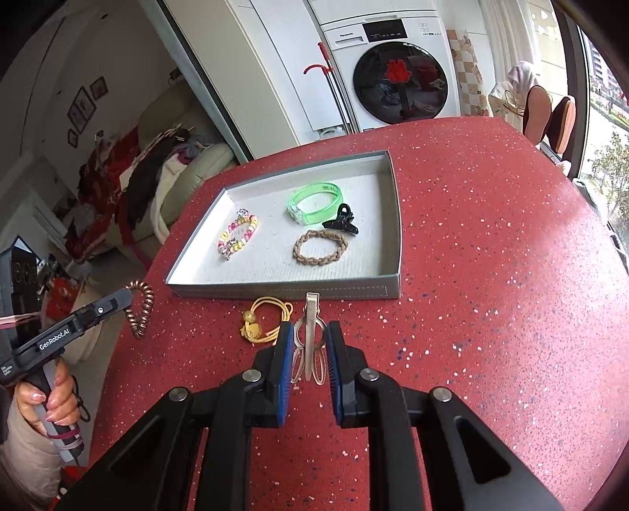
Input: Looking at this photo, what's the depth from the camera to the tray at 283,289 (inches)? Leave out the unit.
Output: 8.8
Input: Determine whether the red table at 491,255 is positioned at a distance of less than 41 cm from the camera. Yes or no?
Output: yes
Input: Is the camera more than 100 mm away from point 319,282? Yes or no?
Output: yes
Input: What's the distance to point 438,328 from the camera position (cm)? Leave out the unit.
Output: 17.1
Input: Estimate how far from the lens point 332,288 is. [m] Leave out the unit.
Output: 0.204
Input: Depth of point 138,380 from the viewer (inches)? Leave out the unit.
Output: 9.9
